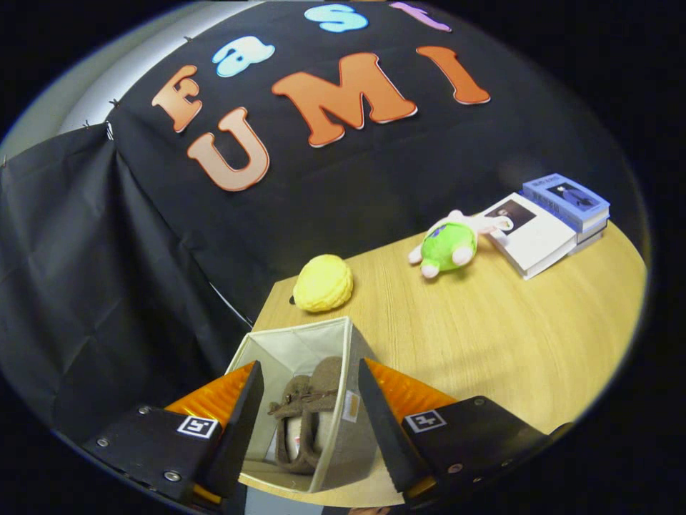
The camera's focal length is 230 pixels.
Compute the depth of the yellow ball @ (324, 283) in camera coordinates. A rough figure will do. Answer: 53 cm
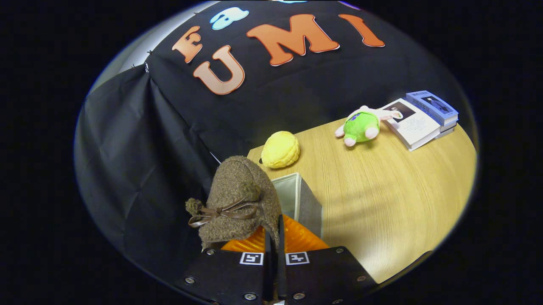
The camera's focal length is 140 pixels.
Compute the depth of the point at (328, 206) in camera coordinates. A rough figure will do. Answer: 33 cm
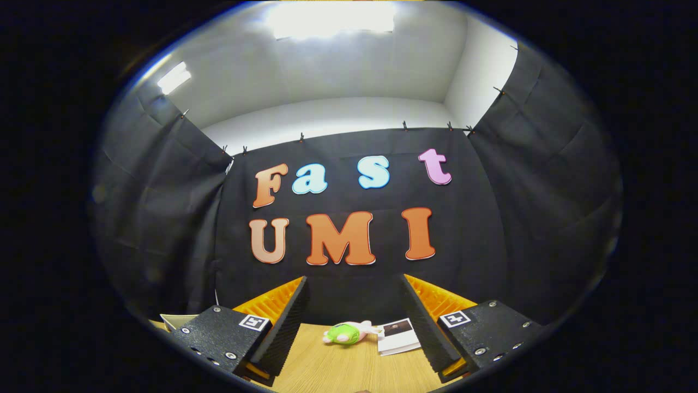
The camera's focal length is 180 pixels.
Compute the depth of the point at (476, 97) in camera coordinates. A rough figure will do. Answer: 126 cm
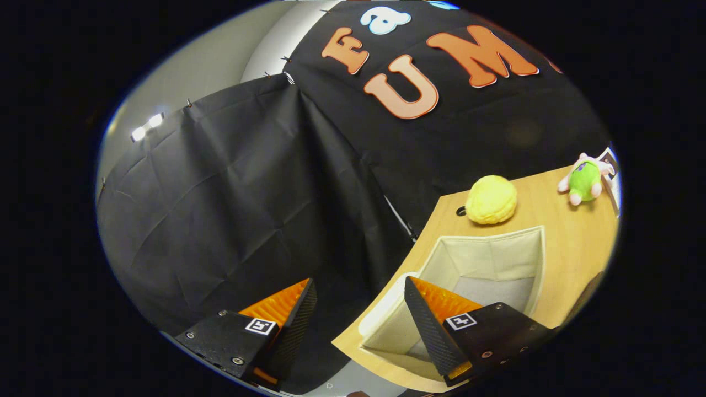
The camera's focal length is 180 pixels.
Compute the depth of the point at (381, 96) in camera coordinates. A rough figure will do. Answer: 65 cm
